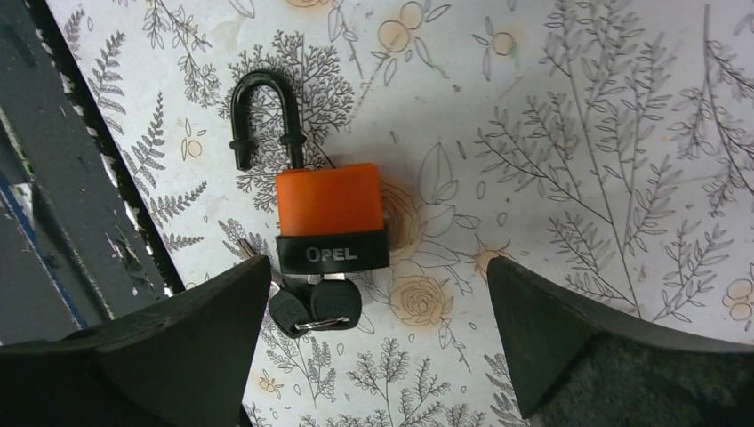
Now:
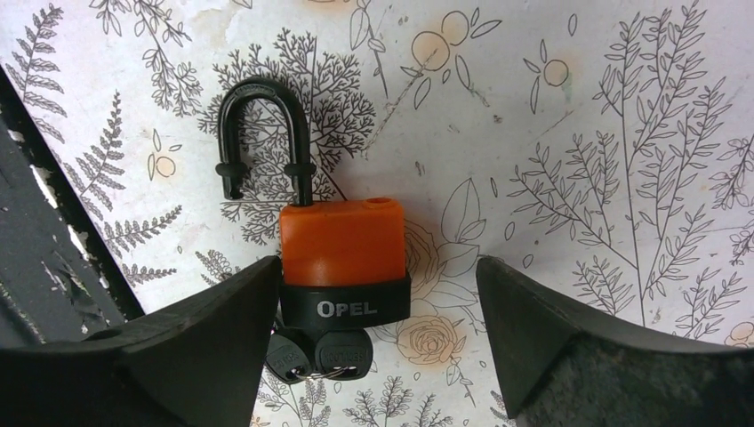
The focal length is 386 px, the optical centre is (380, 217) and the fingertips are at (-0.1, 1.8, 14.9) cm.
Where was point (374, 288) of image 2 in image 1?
[354, 236]
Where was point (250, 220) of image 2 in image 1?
[259, 190]
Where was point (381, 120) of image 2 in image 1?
[358, 97]
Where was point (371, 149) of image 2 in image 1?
[352, 123]
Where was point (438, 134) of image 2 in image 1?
[407, 106]
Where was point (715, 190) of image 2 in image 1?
[676, 140]
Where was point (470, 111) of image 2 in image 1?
[432, 83]
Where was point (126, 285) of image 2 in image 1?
[166, 252]
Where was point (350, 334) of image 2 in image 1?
[339, 284]
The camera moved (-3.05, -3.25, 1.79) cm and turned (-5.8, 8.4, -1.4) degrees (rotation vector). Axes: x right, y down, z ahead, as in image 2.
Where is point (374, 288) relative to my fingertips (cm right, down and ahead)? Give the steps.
In image 1: (354, 236)
Lens distortion: small
With the camera's turn undone = (354, 236) rotated by (5.8, -8.4, 1.4) degrees = (296, 195)
Shift in y = 195 − 288 = -93 px
Pixels from centre = 195 − 217 = -22 px
Depth = (focal length × move down − pixels from centre × move ahead) / shift = (386 × (-3.25) − (-22) × 1.79) / (-93) = (-1254.5 − (-39.38)) / (-93) = -1215.12 / (-93) = 13.1 cm
Right of the camera = (x − centre x) × depth / focal length = (374 − 380) × 13.1 / 386 = -0.2 cm
Down from the camera = (y − centre y) × depth / focal length = (288 − 217) × 13.1 / 386 = 2.4 cm
From the fingertips = (right, down, depth) − fingertips = (-0.2, 2.4, 13.1) − (-0.1, 1.8, 14.9) = (-0.1, 0.6, -1.8) cm
Is that point where the fingertips would close? maybe
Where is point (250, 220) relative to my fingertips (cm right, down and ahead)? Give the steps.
In image 1: (259, 190)
Lens distortion: small
With the camera's turn undone = (259, 190) rotated by (5.8, -8.4, 1.4) degrees = (192, 143)
Shift in y = 143 − 220 = -77 px
Pixels from centre = 143 − 217 = -74 px
Depth = (focal length × move down − pixels from centre × move ahead) / shift = (386 × (-3.25) − (-74) × 1.79) / (-77) = (-1254.5 − (-132.46)) / (-77) = -1122.04 / (-77) = 14.6 cm
Right of the camera = (x − centre x) × depth / focal length = (250 − 380) × 14.6 / 386 = -4.9 cm
Down from the camera = (y − centre y) × depth / focal length = (220 − 217) × 14.6 / 386 = 0.1 cm
From the fingertips = (right, down, depth) − fingertips = (-4.9, 0.1, 14.6) − (-0.1, 1.8, 14.9) = (-4.8, -1.7, -0.3) cm
Is that point where the fingertips would close? maybe
